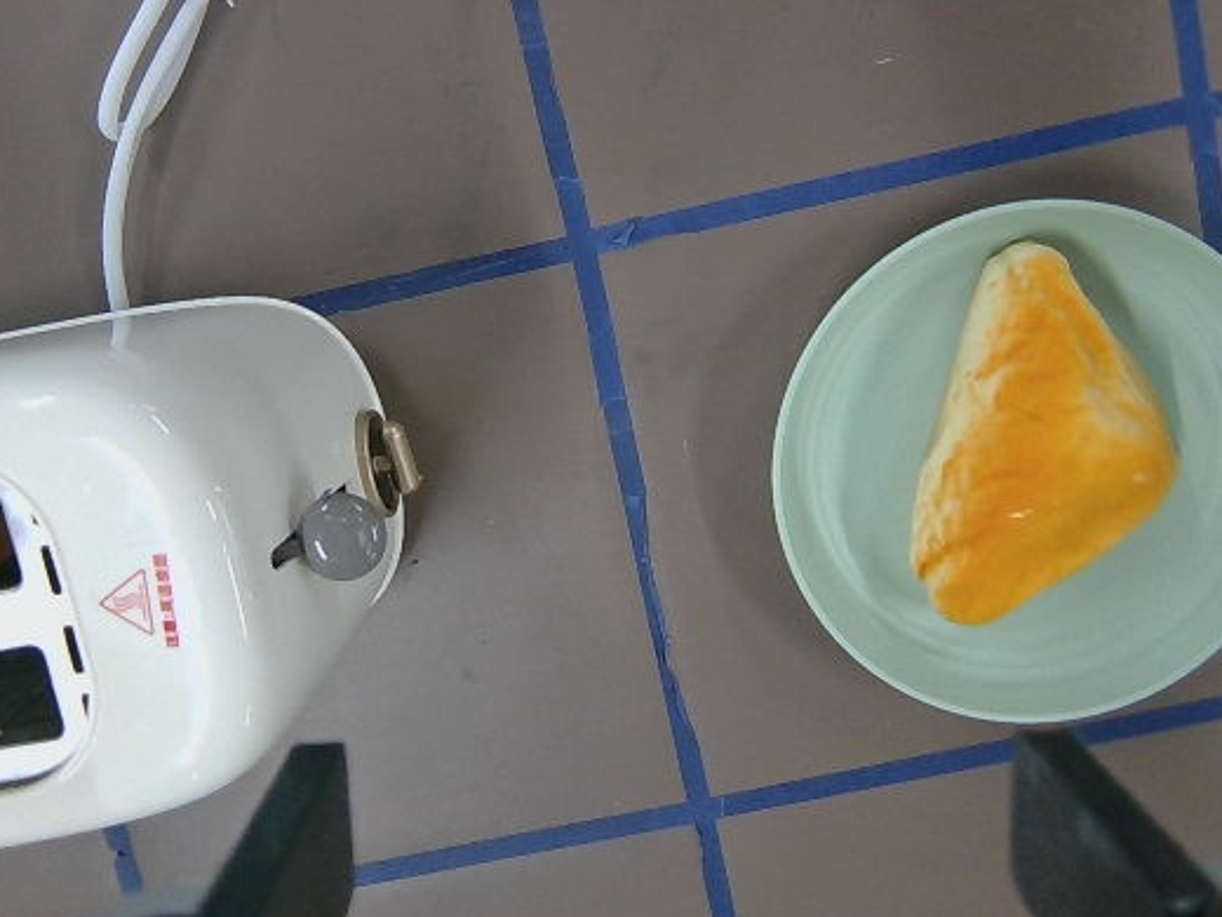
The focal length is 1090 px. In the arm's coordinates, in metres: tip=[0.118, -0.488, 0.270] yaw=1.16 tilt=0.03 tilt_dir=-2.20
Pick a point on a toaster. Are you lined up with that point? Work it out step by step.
Toaster: pixel (95, 483)
Going straight down, the gripper lands at: (648, 452)
Offset right in the picture ≈ -0.141 m
Offset up in the picture ≈ 0.020 m (measured parallel to the ground, though from here the point appears below the landing spot)
Picture right, in the arm's axes = (cos(yaw), sin(yaw)) = (cos(1.16), sin(1.16)) = (0.399, 0.917)
Picture up, in the arm's axes = (-sin(yaw), cos(yaw)) = (-0.917, 0.399)
Move = offset right × picture right + offset up × picture up = -0.141 × (0.399, 0.917) + 0.020 × (-0.917, 0.399) = (-0.075, -0.121) m
New position = tip + move = (0.118, -0.488) + (-0.075, -0.121) = (0.043, -0.609) m
Length of the move = √((-0.075)² + (-0.121)²) = 0.142 m
Lined up (within 0.02 m)? 0.142 ≥ 0.02, so no
